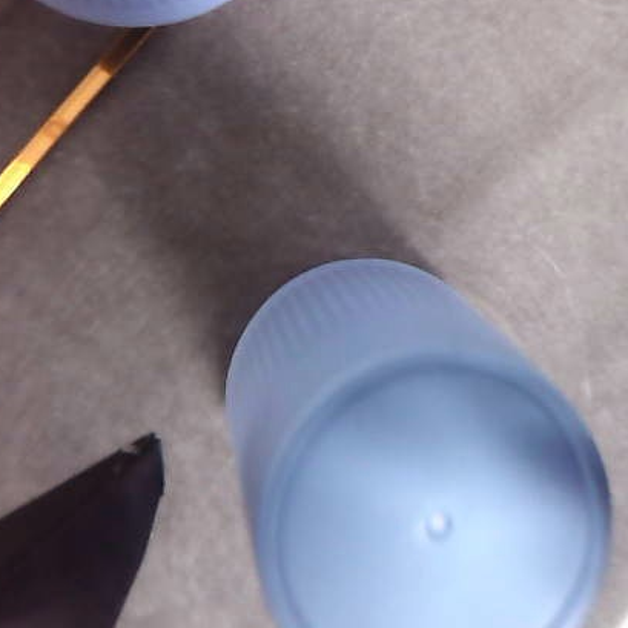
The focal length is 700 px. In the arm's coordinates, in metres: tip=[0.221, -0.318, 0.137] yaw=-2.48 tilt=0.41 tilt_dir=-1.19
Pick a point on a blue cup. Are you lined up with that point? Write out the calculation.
Blue cup: at (423, 479)
Spot straight below the gripper: (411, 452)
Error right in the picture ~ -0.001 m
Error up in the picture ~ 0.000 m
Picture right, in the arm's axes = (cos(yaw), sin(yaw)) = (cos(-2.48), sin(-2.48)) = (-0.789, -0.614)
Picture up, in the arm's axes = (-sin(yaw), cos(yaw)) = (0.614, -0.789)
Move = error right * picture right + error up * picture up = -0.001 * (-0.789, -0.614) + 0.000 * (0.614, -0.789) = (0.001, 0.001) m
Target = tip + move = (0.221, -0.318) + (0.001, 0.001) = (0.222, -0.317) m
Length of the move = sqrt(0.001**2 + 0.001**2) = 0.001 m
Lined up (within 0.02 m)? 0.001 < 0.02, so yes
